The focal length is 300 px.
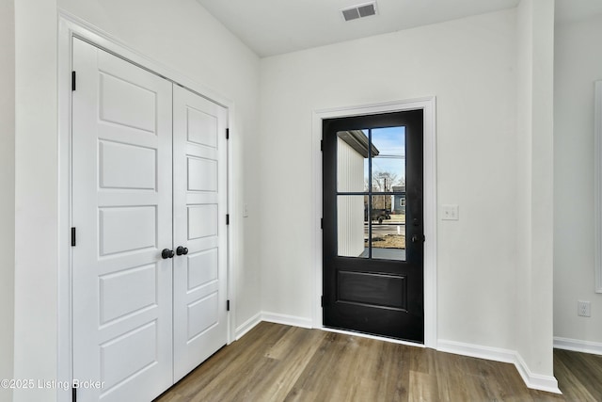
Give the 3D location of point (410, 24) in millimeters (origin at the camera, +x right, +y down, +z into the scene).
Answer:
(947, -1521, 2555)

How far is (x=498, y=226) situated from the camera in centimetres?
237

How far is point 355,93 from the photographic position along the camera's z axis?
111 inches

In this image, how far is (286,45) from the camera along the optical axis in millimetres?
2928

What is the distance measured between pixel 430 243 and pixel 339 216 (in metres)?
0.85

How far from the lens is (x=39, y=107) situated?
1280 millimetres

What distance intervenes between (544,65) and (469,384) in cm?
224

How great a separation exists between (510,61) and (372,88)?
42.1 inches

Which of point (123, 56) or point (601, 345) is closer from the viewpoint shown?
point (123, 56)

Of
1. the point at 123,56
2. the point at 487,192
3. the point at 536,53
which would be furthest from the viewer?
the point at 487,192

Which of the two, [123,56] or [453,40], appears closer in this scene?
[123,56]

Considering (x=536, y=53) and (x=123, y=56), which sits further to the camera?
(x=536, y=53)

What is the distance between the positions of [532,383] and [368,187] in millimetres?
1833

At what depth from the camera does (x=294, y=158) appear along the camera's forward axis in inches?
120

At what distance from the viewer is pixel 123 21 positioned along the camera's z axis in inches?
66.4

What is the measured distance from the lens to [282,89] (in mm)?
3102

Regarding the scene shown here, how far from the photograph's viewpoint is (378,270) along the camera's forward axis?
9.08ft

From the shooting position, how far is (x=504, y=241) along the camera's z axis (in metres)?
2.36

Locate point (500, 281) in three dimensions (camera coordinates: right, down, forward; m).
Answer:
(1.60, 0.64, 2.37)

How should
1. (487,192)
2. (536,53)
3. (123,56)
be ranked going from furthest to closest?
(487,192) → (536,53) → (123,56)

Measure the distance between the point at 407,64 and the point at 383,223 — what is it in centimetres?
144

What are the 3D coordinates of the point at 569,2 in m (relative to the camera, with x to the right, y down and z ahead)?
(2.03, -1.50, 2.23)

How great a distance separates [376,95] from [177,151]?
181 centimetres
